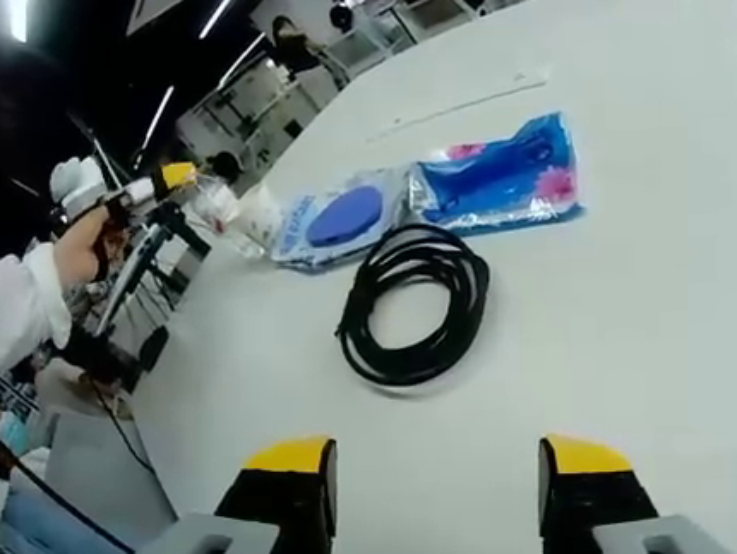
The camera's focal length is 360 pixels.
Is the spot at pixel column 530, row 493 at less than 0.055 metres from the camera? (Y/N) N
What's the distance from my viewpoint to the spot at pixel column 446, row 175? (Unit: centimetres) About 27.8 centimetres
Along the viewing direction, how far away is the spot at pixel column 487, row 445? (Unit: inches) About 6.1 inches
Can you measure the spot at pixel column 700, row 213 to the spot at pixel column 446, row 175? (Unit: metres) About 0.192 metres
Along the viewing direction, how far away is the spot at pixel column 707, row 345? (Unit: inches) About 4.2 inches
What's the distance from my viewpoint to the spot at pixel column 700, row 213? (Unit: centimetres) About 13.8 centimetres
